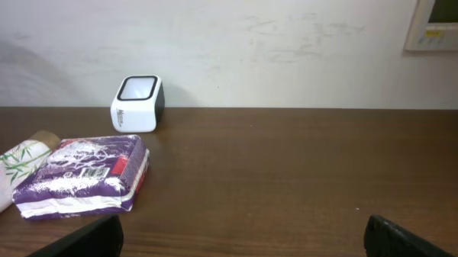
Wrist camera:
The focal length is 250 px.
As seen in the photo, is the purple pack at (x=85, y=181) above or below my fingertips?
Above.
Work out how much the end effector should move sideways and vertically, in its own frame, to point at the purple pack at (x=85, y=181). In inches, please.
7.5 in left, 4.1 in down.
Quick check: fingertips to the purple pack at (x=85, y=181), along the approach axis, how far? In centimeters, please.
17.6 cm.
